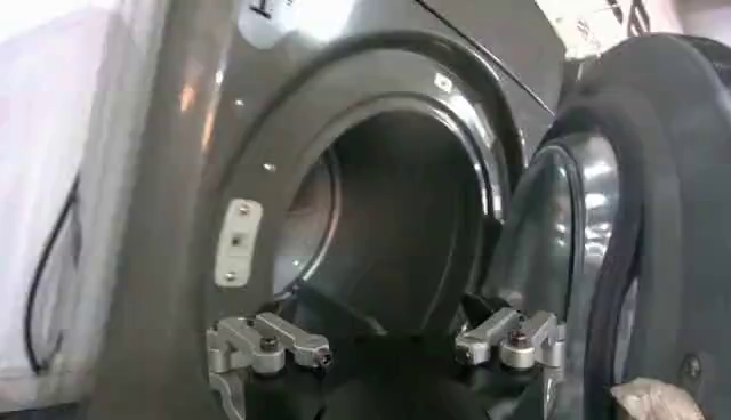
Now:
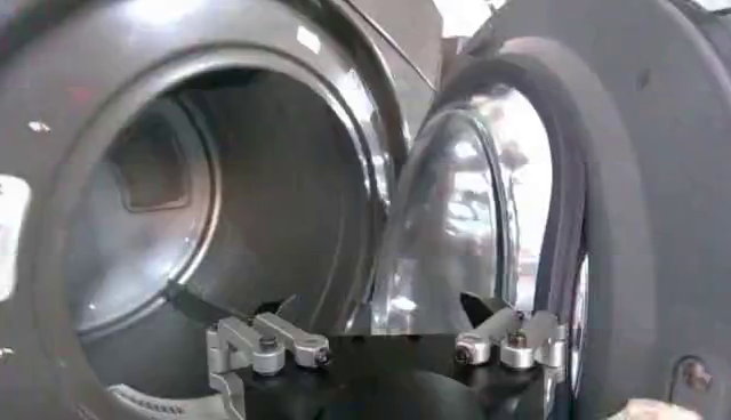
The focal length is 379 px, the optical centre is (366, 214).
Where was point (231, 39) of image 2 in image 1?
[388, 90]
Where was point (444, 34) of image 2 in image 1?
[567, 58]
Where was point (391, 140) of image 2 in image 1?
[508, 163]
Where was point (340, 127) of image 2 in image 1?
[465, 154]
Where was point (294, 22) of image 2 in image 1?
[433, 70]
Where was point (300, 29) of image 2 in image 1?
[438, 75]
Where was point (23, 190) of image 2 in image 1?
[258, 209]
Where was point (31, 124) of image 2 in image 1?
[265, 165]
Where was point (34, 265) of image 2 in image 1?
[259, 262]
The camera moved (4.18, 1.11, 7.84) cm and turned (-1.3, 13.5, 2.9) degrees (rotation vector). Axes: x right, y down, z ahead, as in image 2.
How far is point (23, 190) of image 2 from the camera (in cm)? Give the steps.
Match in image 1: (258, 209)
Lens distortion: small
Corrected for the turn = (258, 209) rotated by (1.3, -13.5, -2.9) degrees = (152, 208)
Disparity in x = 152 - 23 = 129 px
Pixels from centre = 152 - 366 = -214 px
Depth = (focal length * move right - pixels from centre * move ahead) / disparity = (379 * 4.18 - (-214) * 7.84) / 129 = (1584.22 - (-1677.76)) / 129 = 3261.98 / 129 = 25.3 cm
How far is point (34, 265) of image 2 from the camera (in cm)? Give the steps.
Match in image 1: (259, 262)
Lens distortion: small
Corrected for the turn = (259, 262) rotated by (1.3, -13.5, -2.9) degrees = (157, 266)
Disparity in x = 157 - 34 = 123 px
Pixels from centre = 157 - 366 = -209 px
Depth = (focal length * move right - pixels from centre * move ahead) / disparity = (379 * 4.18 - (-209) * 7.84) / 123 = (1584.22 - (-1638.56)) / 123 = 3222.78 / 123 = 26.2 cm
